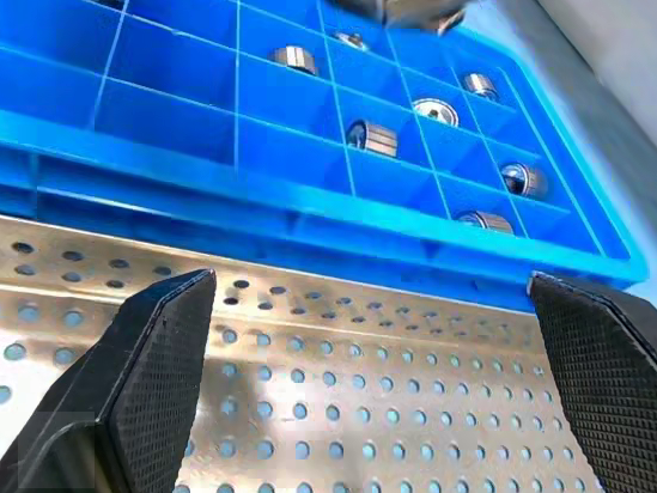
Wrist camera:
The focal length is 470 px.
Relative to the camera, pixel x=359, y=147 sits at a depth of 9.9in.
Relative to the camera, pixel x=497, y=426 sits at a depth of 9.0in.
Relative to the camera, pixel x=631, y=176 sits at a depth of 19.6in.
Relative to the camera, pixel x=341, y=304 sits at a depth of 7.9in.
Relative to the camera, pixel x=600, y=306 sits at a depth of 3.1in.
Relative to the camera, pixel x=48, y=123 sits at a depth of 5.4in.
